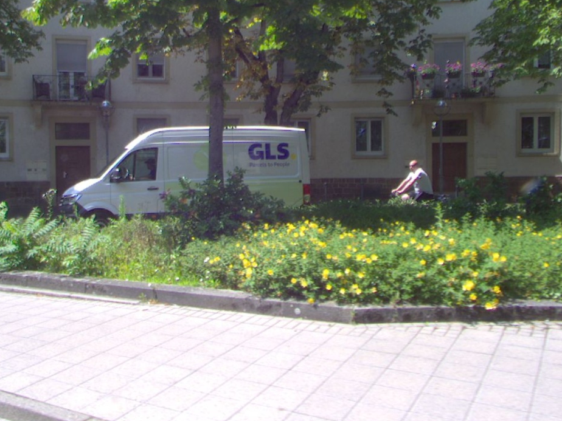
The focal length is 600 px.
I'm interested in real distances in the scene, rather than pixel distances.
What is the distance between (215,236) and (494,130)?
64.2ft

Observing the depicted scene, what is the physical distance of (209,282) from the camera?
21.1ft

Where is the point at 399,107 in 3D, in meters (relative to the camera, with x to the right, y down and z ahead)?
(4.77, -4.05, 25.07)

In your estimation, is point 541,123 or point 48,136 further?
point 541,123

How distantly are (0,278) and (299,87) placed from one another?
14.3 m

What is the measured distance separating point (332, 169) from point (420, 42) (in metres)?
15.2

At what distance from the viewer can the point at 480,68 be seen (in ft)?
77.9

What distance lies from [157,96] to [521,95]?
47.1 feet

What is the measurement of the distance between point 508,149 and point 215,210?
1950 centimetres

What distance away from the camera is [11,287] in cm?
716

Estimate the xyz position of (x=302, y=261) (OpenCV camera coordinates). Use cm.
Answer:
(20, 47, 586)

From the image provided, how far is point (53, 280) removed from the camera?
22.9 feet

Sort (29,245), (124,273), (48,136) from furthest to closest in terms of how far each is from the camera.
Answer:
(48,136)
(29,245)
(124,273)

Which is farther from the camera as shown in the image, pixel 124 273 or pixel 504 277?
pixel 124 273

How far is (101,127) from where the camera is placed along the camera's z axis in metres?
23.2

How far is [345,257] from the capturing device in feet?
19.0

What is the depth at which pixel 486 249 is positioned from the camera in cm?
578

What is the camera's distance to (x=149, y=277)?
699cm

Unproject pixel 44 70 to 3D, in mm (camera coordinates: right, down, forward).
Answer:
(-9251, -5285, 22248)

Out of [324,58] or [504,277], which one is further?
[324,58]

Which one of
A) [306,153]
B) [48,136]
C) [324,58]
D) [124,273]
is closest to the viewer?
[124,273]

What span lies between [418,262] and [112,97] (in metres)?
19.8

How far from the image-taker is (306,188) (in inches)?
548
